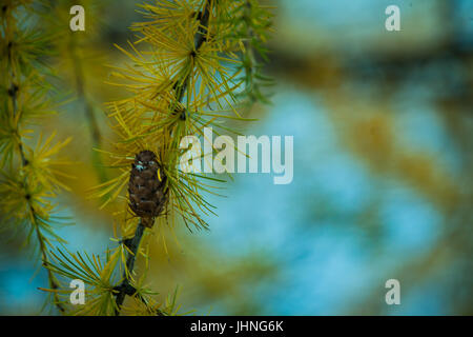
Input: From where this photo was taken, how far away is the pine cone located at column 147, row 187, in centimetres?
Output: Estimated at 23 centimetres.
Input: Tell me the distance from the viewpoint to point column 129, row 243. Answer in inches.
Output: I'd estimate 10 inches.
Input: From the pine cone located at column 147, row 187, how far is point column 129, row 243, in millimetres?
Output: Somewhere around 33 millimetres.
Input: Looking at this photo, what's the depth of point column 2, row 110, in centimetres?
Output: 30 centimetres or so.
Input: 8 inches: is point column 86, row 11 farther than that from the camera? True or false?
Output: True
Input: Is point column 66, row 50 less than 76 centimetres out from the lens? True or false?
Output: True
